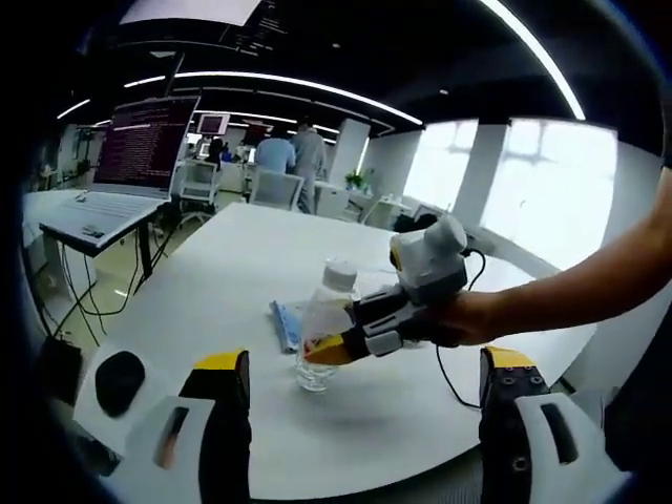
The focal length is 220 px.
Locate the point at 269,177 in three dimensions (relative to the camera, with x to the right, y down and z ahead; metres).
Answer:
(-0.779, -0.721, 1.759)

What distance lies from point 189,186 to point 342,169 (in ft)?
13.245

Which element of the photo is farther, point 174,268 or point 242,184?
point 242,184

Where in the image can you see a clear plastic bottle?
[321,334]

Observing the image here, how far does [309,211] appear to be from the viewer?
2853mm

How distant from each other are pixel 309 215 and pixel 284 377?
0.988 meters

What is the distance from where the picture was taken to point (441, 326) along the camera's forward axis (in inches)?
8.53

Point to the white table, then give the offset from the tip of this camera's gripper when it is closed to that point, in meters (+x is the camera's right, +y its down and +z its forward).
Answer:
[210, 284], offset (-0.303, -0.001, 0.263)

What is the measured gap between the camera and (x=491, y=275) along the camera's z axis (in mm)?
1114

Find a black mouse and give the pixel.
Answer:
(118, 379)

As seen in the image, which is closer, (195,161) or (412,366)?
(412,366)

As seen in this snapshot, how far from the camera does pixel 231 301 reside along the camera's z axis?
0.366 meters

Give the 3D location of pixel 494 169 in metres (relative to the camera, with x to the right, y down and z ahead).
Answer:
(1.915, -1.272, 2.528)

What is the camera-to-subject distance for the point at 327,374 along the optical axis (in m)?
0.240

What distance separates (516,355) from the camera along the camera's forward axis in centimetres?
8.4

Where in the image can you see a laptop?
[121,173]

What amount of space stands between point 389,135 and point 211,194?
491.8 centimetres

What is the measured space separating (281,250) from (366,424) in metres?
0.543

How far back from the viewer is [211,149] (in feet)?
6.556

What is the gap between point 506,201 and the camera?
2.417 meters

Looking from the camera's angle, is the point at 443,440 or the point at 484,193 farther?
the point at 484,193

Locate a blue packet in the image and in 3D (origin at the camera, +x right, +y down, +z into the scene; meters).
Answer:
(284, 326), at (-0.120, 0.107, 0.338)
